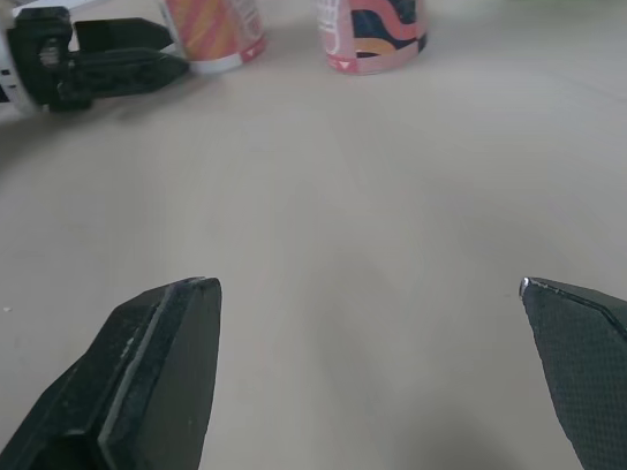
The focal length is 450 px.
[request] Check: the point at (196, 101) nearer than 700 mm to camera?
[reply] Yep
[request] Work out how far the point at (459, 464) is from the camera's viewpoint. Measure in mm.
[reply] 115
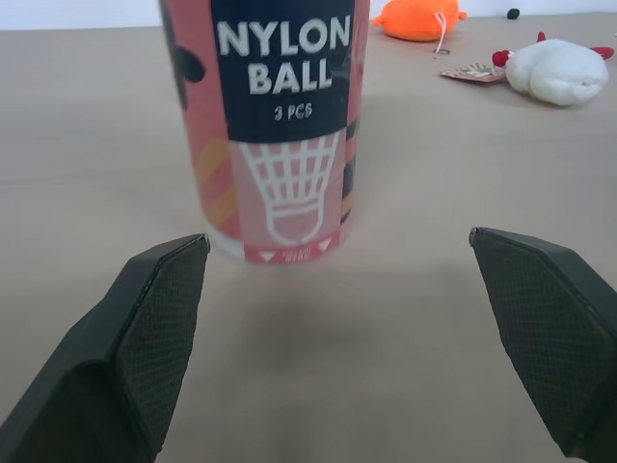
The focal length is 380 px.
[request] Check: the point at (596, 373) nearer than 140 mm to camera?
[reply] Yep
[request] Work out how far the point at (301, 442) is from the camera's viewpoint. Measure in mm.
[reply] 101
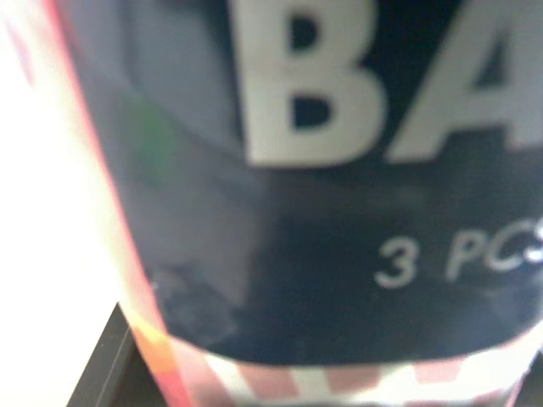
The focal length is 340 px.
[request] Check: the point at (325, 278) nearer than 40 mm to camera?
[reply] Nope
[request] Work out how far the point at (134, 188) is from the camera's viewpoint. Measure in mm.
[reply] 62
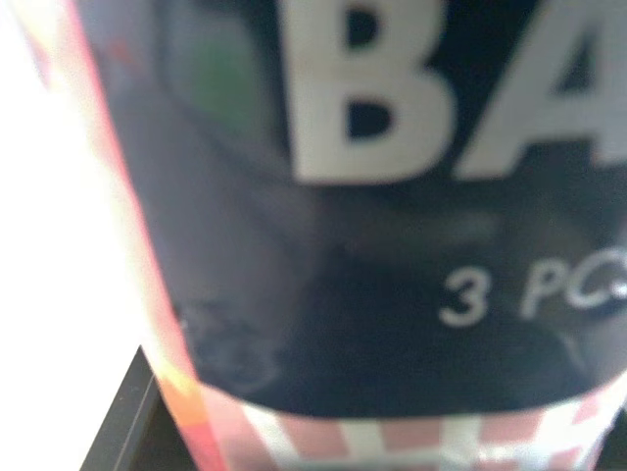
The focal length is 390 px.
[request] Check: the point at (168, 320) nearer than 30 mm to camera?
[reply] Nope
[request] Work out how far the point at (294, 41) is from the camera's viewpoint. Measure in mm.
[reply] 45
